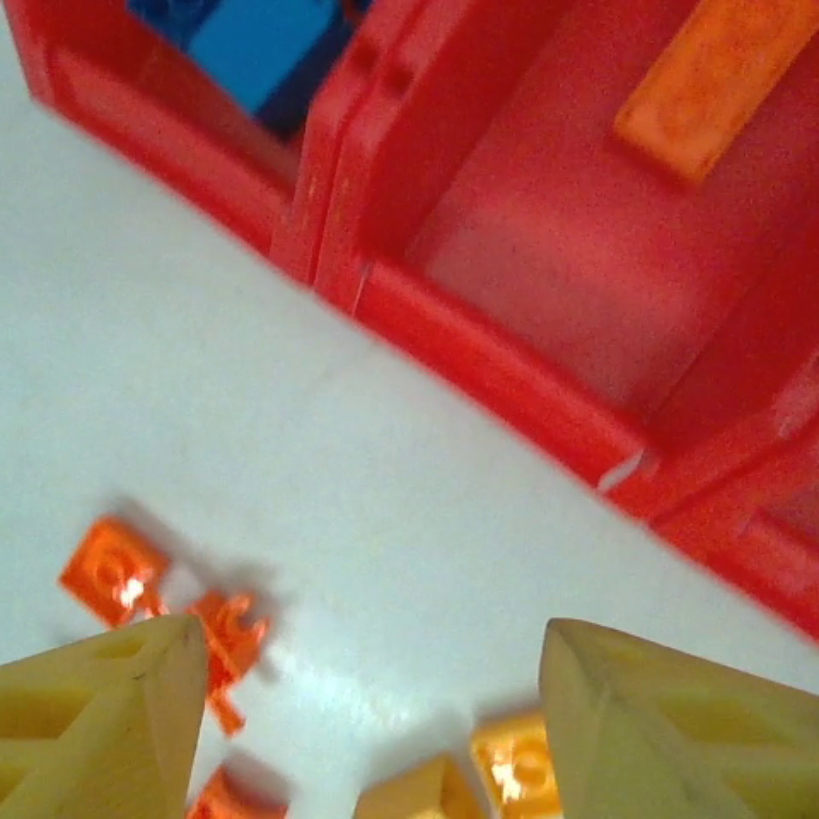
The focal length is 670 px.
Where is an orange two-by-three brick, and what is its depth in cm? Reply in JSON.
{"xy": [734, 46], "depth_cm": 19.1}
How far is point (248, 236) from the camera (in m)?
0.210
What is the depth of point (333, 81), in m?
0.155
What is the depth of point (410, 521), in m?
0.238
